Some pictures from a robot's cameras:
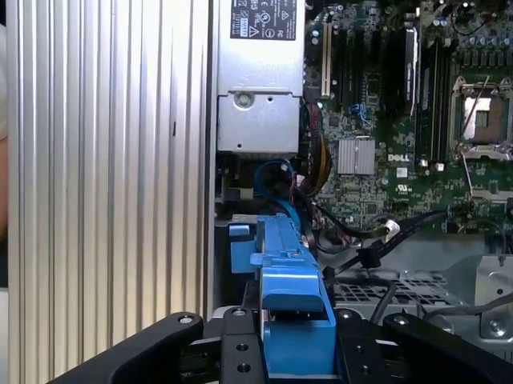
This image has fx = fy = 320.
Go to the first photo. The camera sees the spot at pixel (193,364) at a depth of 10.1 centimetres.
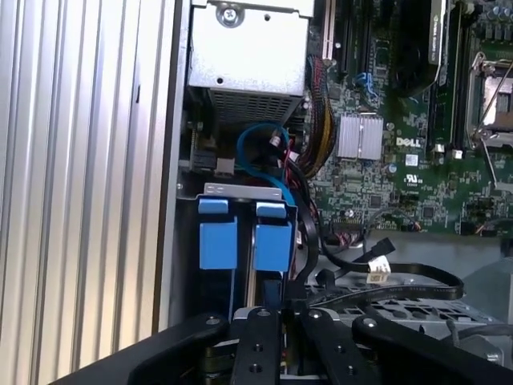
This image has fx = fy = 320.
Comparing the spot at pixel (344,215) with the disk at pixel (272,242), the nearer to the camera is the disk at pixel (272,242).
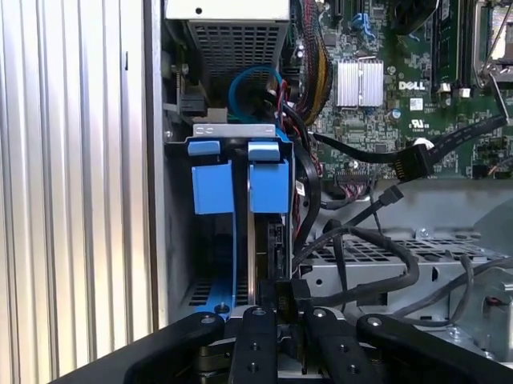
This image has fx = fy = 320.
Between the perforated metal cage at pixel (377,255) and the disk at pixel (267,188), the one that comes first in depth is the disk.
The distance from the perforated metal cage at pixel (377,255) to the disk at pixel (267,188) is 14.1 centimetres.
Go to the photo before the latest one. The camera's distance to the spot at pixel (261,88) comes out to 16.9 centimetres.
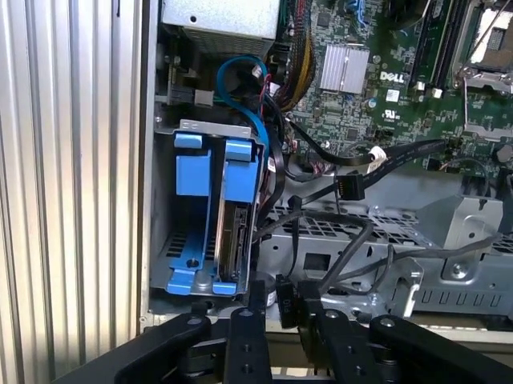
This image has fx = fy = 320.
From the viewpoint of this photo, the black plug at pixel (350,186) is 17.2 centimetres away.
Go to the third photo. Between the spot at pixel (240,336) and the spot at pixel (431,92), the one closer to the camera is the spot at pixel (240,336).
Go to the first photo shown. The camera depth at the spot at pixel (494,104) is 38.0 centimetres.
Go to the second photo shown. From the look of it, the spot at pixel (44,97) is 31.9 centimetres from the camera.
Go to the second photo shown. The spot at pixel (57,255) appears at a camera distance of 32.2 centimetres.
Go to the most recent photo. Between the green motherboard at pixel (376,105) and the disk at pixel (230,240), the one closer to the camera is the disk.
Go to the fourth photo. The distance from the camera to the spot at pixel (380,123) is 33.9 centimetres.
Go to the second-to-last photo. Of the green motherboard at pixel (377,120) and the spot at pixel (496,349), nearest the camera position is the spot at pixel (496,349).
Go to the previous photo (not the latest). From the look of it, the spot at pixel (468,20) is 29.1 centimetres from the camera.
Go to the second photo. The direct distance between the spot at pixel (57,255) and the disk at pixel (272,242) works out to 25.9 centimetres.
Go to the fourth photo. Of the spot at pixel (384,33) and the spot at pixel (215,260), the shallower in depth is the spot at pixel (215,260).
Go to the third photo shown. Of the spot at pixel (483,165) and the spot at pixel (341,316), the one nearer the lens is the spot at pixel (341,316).
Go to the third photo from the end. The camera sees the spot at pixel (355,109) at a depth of 31.9 centimetres.
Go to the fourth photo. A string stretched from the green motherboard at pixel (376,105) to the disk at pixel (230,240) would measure 22.3 centimetres.
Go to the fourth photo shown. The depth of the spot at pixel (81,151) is 34.4 centimetres.
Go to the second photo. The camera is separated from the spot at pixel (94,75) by 32.3 centimetres.
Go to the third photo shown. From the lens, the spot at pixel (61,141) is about 31.6 centimetres away.
